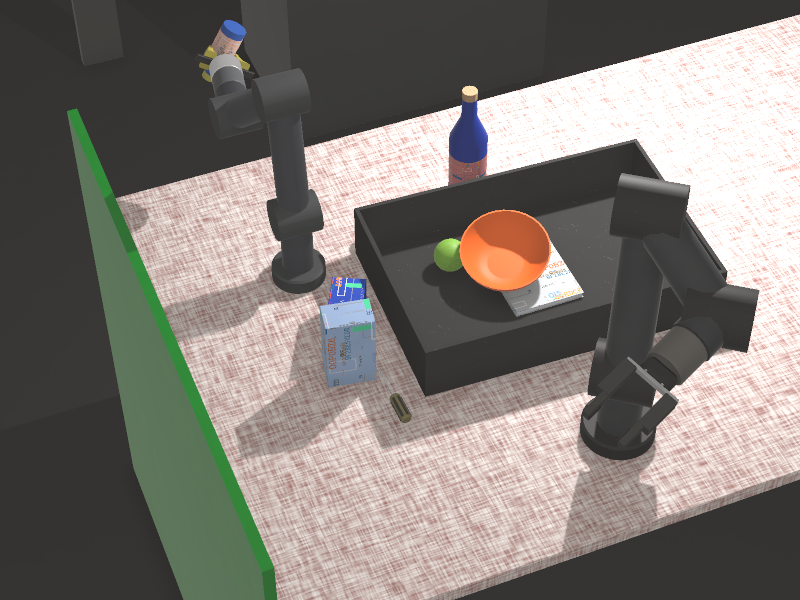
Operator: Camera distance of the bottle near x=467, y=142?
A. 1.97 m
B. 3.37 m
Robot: B
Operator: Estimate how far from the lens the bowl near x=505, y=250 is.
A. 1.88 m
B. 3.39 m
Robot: B
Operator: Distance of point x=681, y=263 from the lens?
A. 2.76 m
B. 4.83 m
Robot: A
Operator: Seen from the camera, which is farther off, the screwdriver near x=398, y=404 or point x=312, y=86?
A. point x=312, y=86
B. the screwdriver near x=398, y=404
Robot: A
